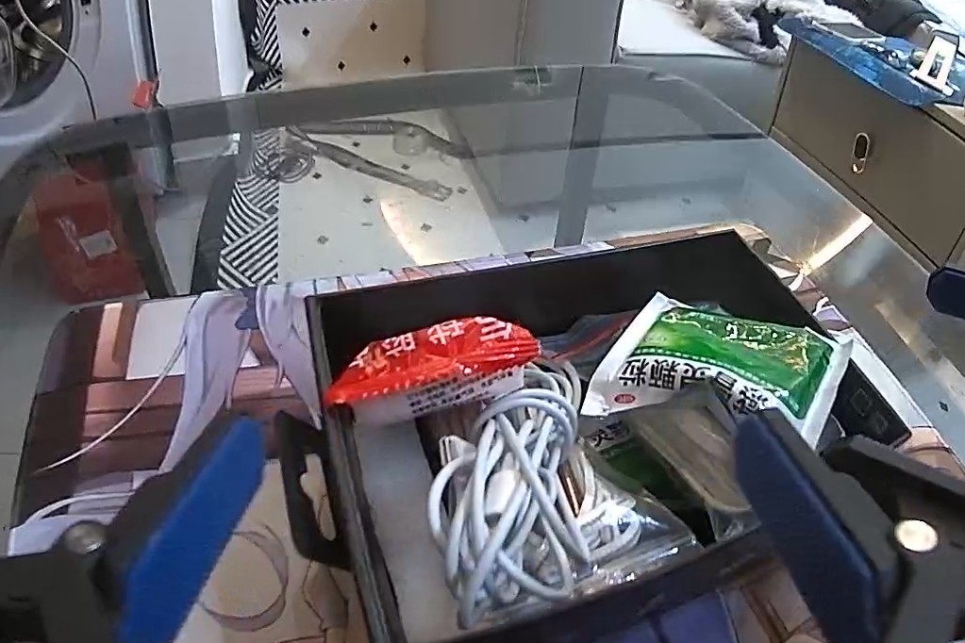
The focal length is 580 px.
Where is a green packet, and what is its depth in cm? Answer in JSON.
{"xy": [674, 345], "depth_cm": 18.9}
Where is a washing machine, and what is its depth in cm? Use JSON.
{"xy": [88, 26], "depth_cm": 81.1}
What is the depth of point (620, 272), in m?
0.227
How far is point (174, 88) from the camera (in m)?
0.987
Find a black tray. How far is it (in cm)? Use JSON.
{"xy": [543, 294], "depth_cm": 21.9}
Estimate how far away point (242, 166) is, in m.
0.409
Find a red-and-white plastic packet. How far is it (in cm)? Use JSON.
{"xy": [455, 362], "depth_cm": 16.0}
